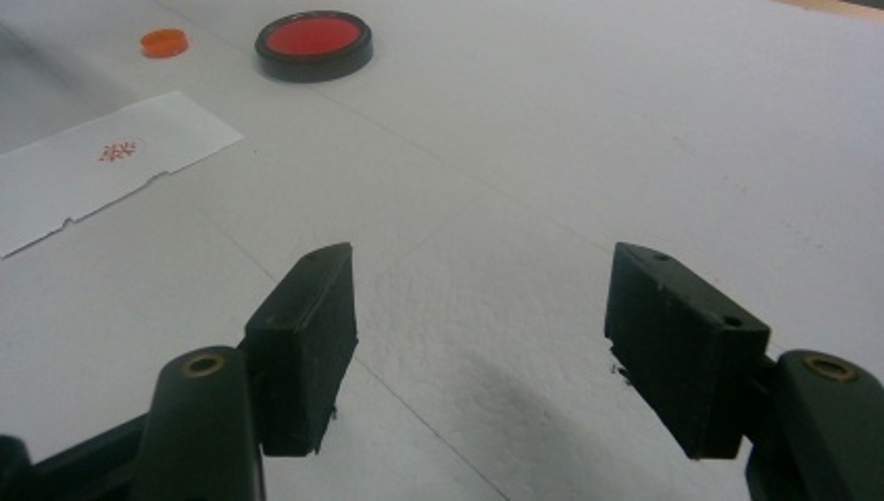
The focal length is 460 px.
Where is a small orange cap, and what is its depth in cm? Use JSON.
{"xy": [163, 42], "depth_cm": 28.0}
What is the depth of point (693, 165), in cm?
20.3
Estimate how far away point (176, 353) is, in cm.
14.3
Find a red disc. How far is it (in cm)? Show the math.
Pixel: (311, 36)
Edges: (269, 36), (359, 36)
Span in the image = 359 − 269 = 90 px
True span ≈ 5.5 cm
Depth = focal length × true span / span in the image = 460 × 5.5 / 90 = 28.1 cm
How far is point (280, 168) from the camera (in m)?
0.20
